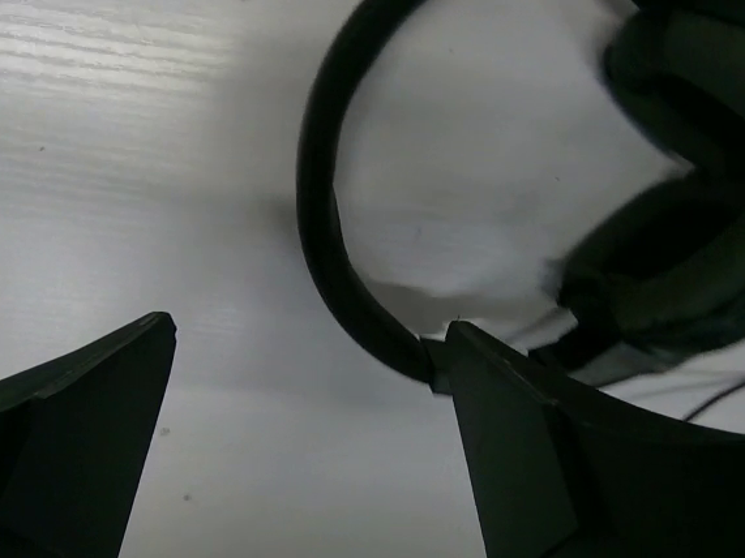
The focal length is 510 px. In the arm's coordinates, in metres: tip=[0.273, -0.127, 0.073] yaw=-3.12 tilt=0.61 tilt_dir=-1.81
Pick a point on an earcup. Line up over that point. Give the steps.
Earcup: at (656, 278)
Where the gripper would land: (286, 264)
Error right in the picture ≈ 0.128 m
Error up in the picture ≈ 0.004 m
Picture right, in the arm's axes = (cos(yaw), sin(yaw)) = (cos(-3.12), sin(-3.12)) = (-1.000, -0.022)
Picture up, in the arm's axes = (-sin(yaw), cos(yaw)) = (0.022, -1.000)
Move = error right × picture right + error up × picture up = 0.128 × (-1.000, -0.022) + 0.004 × (0.022, -1.000) = (-0.128, -0.007) m
Goal = tip + move = (0.273, -0.127) + (-0.128, -0.007) = (0.145, -0.134) m
Length of the move = √((-0.128)² + (-0.007)²) = 0.128 m
Already lined up (within 0.02 m)? 0.128 ≥ 0.02, so no
